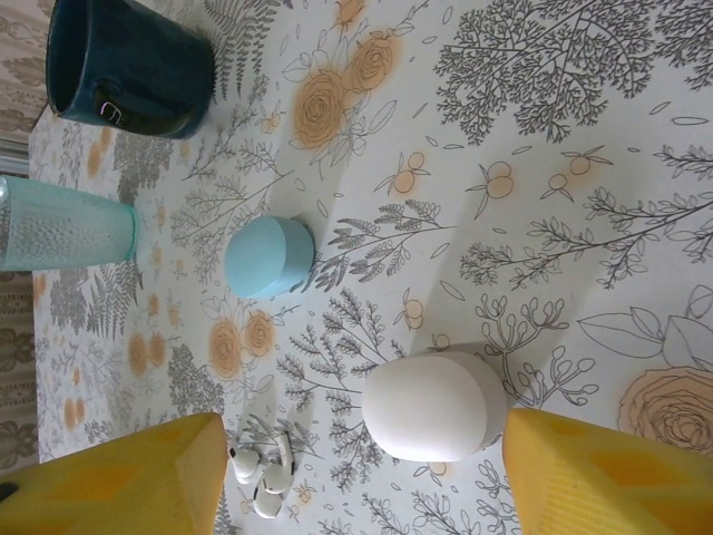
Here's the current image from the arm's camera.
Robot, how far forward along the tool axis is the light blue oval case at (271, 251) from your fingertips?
144 millimeters

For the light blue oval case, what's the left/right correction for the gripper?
left 47 millimeters

